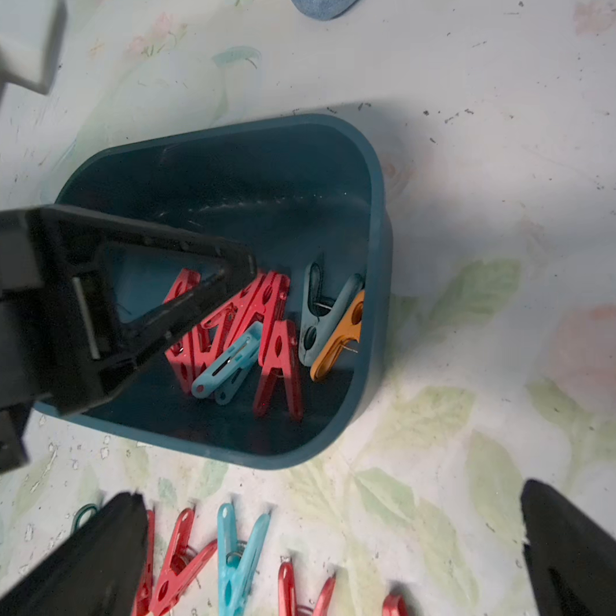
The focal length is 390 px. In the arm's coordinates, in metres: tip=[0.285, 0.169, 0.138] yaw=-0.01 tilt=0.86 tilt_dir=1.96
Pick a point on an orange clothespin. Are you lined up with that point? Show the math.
Orange clothespin: at (345, 332)
Spot straight below the gripper: (423, 457)
Gap right in the image ≈ -0.037 m
Gap up in the image ≈ 0.062 m
Image right, in the arm's axes = (cos(yaw), sin(yaw)) = (cos(-0.01), sin(-0.01)) = (1.000, -0.010)
Image up, in the arm's axes = (-sin(yaw), cos(yaw)) = (0.010, 1.000)
Move = gap right × image right + gap up × image up = -0.037 × (1.000, -0.010) + 0.062 × (0.010, 1.000) = (-0.036, 0.062) m
Target = tip + move = (0.285, 0.169) + (-0.036, 0.062) = (0.249, 0.231) m
Length of the move = √((-0.036)² + 0.062²) = 0.072 m
Lined up (within 0.02 m)? 0.072 ≥ 0.02, so no
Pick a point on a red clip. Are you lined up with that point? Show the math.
Red clip: at (284, 593)
Spot straight below the gripper: (423, 457)
Gap right in the image ≈ -0.076 m
Gap up in the image ≈ -0.067 m
Image right, in the arm's axes = (cos(yaw), sin(yaw)) = (cos(-0.01), sin(-0.01)) = (1.000, -0.010)
Image up, in the arm's axes = (-sin(yaw), cos(yaw)) = (0.010, 1.000)
Move = gap right × image right + gap up × image up = -0.076 × (1.000, -0.010) + (-0.067) × (0.010, 1.000) = (-0.077, -0.066) m
Target = tip + move = (0.285, 0.169) + (-0.077, -0.066) = (0.208, 0.103) m
Length of the move = √((-0.077)² + (-0.066)²) = 0.101 m
Lined up (within 0.02 m)? 0.101 ≥ 0.02, so no
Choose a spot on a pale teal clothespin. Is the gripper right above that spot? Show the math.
Pale teal clothespin: at (238, 559)
Spot straight below the gripper: (423, 457)
Gap right in the image ≈ -0.109 m
Gap up in the image ≈ -0.057 m
Image right, in the arm's axes = (cos(yaw), sin(yaw)) = (cos(-0.01), sin(-0.01)) = (1.000, -0.010)
Image up, in the arm's axes = (-sin(yaw), cos(yaw)) = (0.010, 1.000)
Move = gap right × image right + gap up × image up = -0.109 × (1.000, -0.010) + (-0.057) × (0.010, 1.000) = (-0.110, -0.056) m
Target = tip + move = (0.285, 0.169) + (-0.110, -0.056) = (0.175, 0.113) m
Length of the move = √((-0.110)² + (-0.056)²) = 0.123 m
Lined up (within 0.02 m)? 0.123 ≥ 0.02, so no
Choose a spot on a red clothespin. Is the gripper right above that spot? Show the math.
Red clothespin: at (180, 568)
Spot straight below the gripper: (423, 457)
Gap right in the image ≈ -0.151 m
Gap up in the image ≈ -0.067 m
Image right, in the arm's axes = (cos(yaw), sin(yaw)) = (cos(-0.01), sin(-0.01)) = (1.000, -0.010)
Image up, in the arm's axes = (-sin(yaw), cos(yaw)) = (0.010, 1.000)
Move = gap right × image right + gap up × image up = -0.151 × (1.000, -0.010) + (-0.067) × (0.010, 1.000) = (-0.152, -0.065) m
Target = tip + move = (0.285, 0.169) + (-0.152, -0.065) = (0.133, 0.104) m
Length of the move = √((-0.152)² + (-0.065)²) = 0.165 m
Lined up (within 0.02 m)? 0.165 ≥ 0.02, so no
